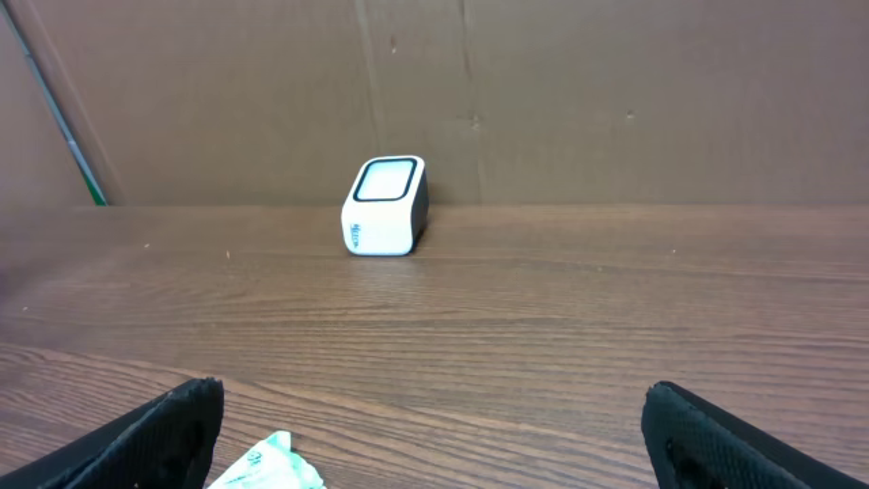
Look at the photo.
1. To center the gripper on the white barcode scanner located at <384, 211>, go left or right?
left
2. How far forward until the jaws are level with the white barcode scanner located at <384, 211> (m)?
0.415
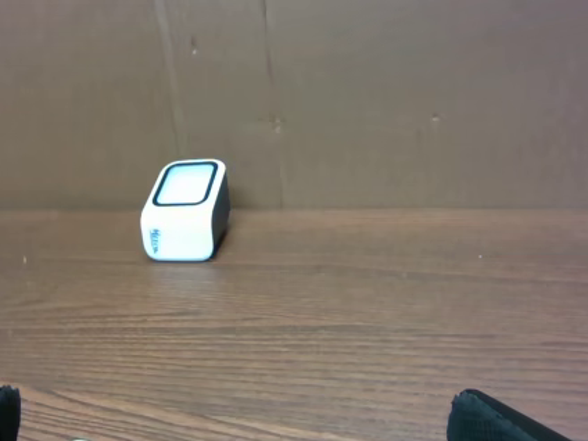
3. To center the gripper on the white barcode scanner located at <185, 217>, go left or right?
left
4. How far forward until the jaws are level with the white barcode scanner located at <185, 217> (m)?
0.414
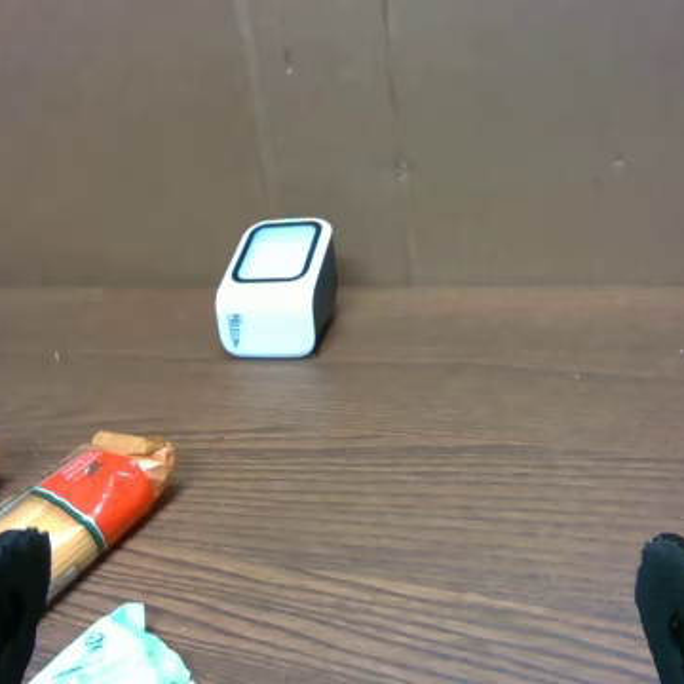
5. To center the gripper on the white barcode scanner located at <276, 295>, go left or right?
left
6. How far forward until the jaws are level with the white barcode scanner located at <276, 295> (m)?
0.415
